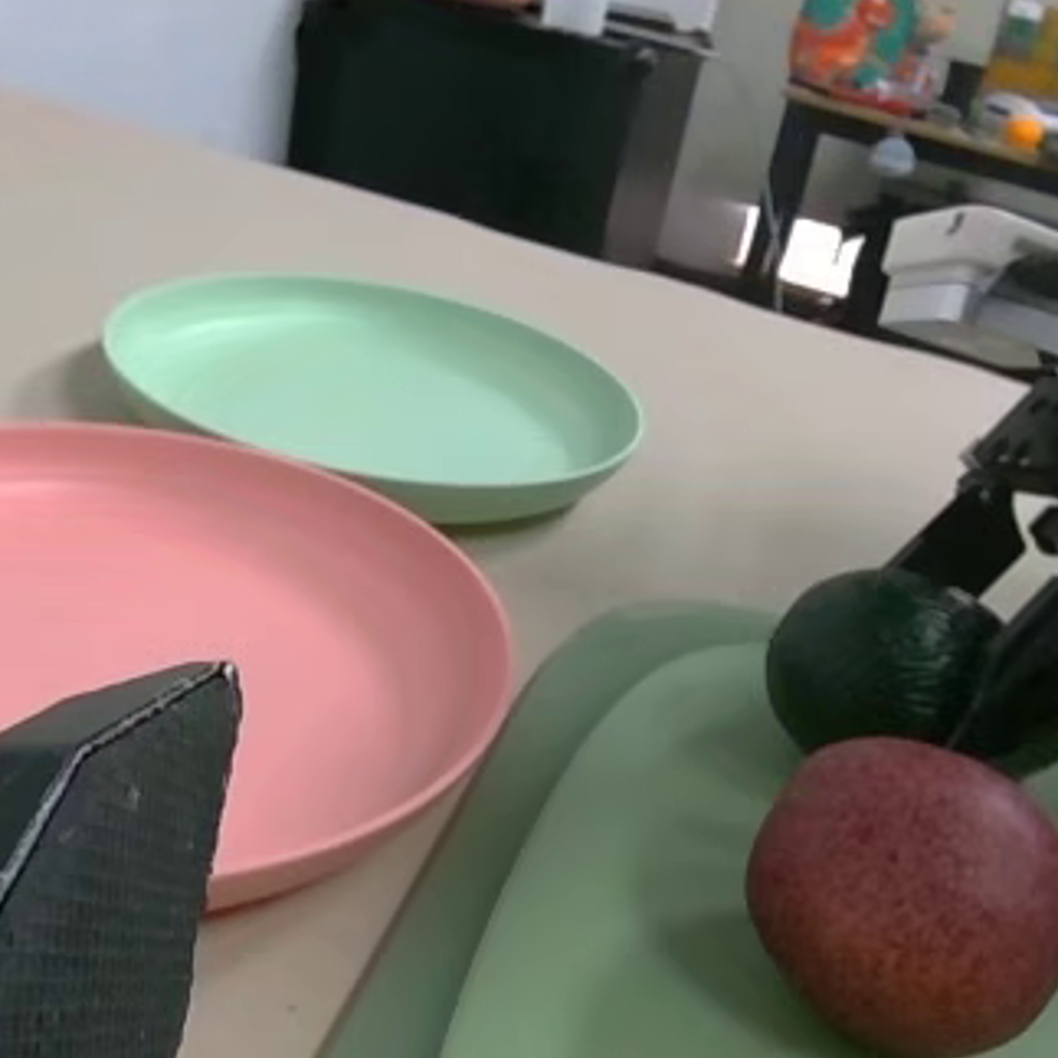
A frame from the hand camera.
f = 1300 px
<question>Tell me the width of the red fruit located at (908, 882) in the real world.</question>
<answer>About 6.0 cm, judging by the image.</answer>
